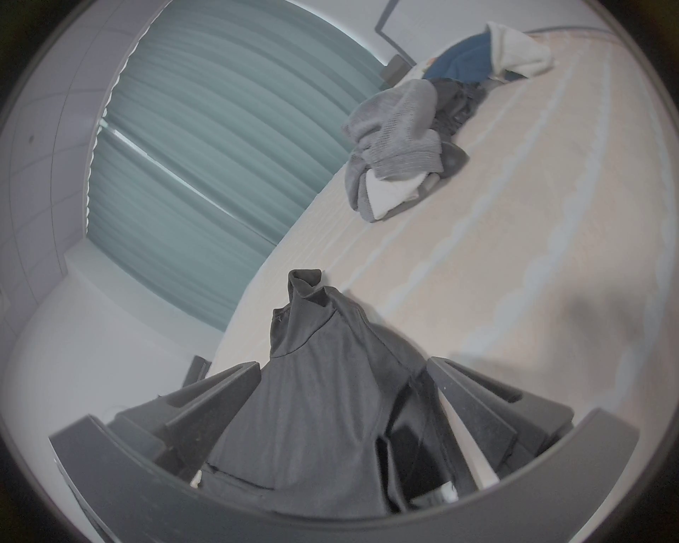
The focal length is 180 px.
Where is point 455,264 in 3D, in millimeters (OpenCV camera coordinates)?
(92, -6, 130)

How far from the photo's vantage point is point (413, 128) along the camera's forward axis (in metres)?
0.161

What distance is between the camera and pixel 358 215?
1.125 ft

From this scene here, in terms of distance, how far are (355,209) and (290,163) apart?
1.181 meters

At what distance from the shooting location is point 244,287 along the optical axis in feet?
5.956

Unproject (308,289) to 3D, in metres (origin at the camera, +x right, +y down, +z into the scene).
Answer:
(-0.041, 0.024, 0.242)

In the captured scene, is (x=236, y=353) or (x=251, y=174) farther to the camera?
(x=251, y=174)

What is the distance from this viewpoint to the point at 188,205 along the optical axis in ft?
4.121

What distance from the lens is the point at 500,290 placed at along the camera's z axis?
93mm

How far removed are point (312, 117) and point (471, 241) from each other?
1462 mm

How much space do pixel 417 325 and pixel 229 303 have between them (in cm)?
228.2

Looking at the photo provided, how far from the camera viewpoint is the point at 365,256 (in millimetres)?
241

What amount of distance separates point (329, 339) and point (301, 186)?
1.386 metres

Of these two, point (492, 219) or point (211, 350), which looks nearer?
point (492, 219)

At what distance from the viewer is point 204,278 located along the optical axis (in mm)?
1694

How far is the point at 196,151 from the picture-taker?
102.8cm

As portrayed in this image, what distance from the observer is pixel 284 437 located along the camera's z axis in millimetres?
153

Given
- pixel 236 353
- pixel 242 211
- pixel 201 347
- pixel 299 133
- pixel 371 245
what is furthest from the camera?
pixel 201 347

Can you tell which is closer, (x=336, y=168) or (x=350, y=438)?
(x=350, y=438)

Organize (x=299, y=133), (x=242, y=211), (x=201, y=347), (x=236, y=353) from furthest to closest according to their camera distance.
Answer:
(x=201, y=347), (x=242, y=211), (x=299, y=133), (x=236, y=353)

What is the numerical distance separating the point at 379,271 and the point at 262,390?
25.8 cm

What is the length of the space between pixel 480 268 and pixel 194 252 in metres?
2.096

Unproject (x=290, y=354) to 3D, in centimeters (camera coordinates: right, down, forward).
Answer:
(-6.9, 11.7, 24.1)
